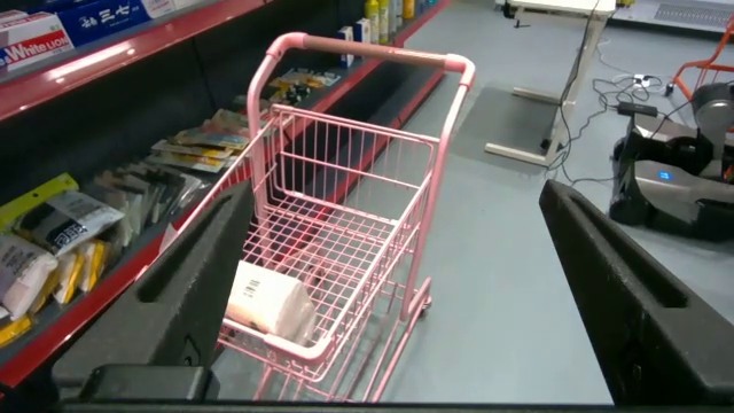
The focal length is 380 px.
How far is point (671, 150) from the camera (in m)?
1.57
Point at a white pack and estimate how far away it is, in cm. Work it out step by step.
Position in the image: (266, 304)
Endpoints: (263, 332), (282, 274)
Size in pixels = √((282 − 263)² + (332 − 274)²) = 61 px
Real size ≈ 7.6 cm
Depth = focal length × real size ÷ size in pixels = 380 × 7.6 ÷ 61 = 47.3 cm
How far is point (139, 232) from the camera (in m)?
0.89
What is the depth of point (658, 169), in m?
1.39
